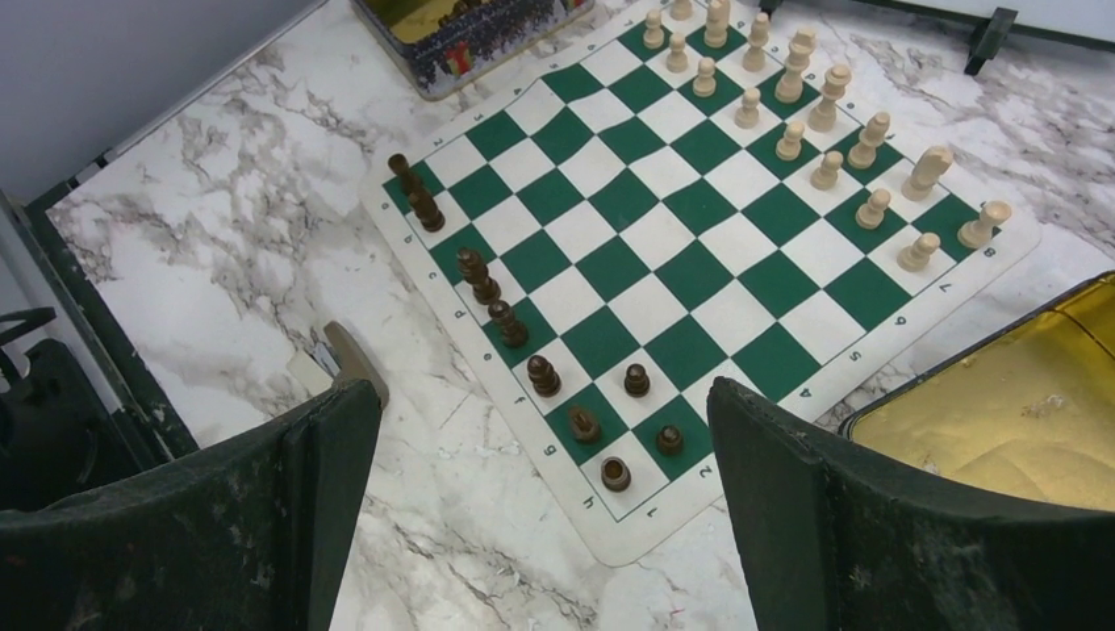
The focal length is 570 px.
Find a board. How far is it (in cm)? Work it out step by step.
Location: (679, 263)
Endpoints: (480, 379), (859, 129)
Size in pixels = √((859 − 480)² + (379 − 129)²) = 454 px
Physical size ≈ 30.9 cm
Depth = focal length × physical size ÷ size in pixels = 570 × 30.9 ÷ 454 = 38.8 cm
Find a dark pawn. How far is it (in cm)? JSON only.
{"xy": [539, 368], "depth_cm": 32.0}
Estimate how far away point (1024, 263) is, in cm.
34.0
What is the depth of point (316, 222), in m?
0.429
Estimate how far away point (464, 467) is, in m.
0.341
